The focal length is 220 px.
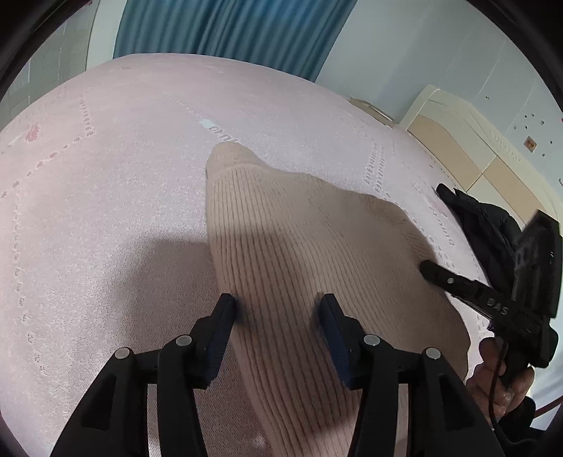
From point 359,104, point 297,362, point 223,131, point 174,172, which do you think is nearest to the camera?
point 297,362

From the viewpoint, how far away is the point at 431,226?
38.7cm

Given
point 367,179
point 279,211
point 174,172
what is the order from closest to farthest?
point 279,211, point 174,172, point 367,179

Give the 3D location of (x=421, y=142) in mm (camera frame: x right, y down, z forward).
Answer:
(1138, -811, 1293)

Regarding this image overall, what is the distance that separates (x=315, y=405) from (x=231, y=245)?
10.8 cm

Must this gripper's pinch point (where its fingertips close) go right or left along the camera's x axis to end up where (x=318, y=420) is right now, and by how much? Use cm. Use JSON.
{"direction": "right", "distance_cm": 2.1}

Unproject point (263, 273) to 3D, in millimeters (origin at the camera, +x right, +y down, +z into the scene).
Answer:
(-8, 17, 125)

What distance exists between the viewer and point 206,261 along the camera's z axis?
0.162 meters

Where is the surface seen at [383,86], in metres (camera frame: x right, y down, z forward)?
(1.124, -1.684, 1.635)

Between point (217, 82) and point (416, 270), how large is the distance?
2.174ft

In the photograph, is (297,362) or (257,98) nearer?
(297,362)

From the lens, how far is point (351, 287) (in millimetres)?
144

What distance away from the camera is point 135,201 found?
16.8 centimetres

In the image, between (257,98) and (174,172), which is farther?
(257,98)

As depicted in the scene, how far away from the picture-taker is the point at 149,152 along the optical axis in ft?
0.701

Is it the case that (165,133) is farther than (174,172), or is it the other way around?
(165,133)

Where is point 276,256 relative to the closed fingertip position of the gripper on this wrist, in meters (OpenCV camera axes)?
(-0.001, -0.028, 0.003)

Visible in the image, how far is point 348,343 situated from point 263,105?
20.34 inches

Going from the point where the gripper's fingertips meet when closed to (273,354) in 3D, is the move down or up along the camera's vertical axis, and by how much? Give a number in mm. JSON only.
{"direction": "down", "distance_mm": 21}

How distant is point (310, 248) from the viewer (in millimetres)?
151

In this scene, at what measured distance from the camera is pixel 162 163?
0.686ft

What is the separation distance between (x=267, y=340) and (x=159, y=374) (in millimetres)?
61

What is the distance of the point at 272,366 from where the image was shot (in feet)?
0.318

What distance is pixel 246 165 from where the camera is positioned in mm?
184

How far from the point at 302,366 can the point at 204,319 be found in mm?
53

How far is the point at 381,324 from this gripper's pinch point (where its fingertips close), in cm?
7.7

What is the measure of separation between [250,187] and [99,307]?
0.485 ft
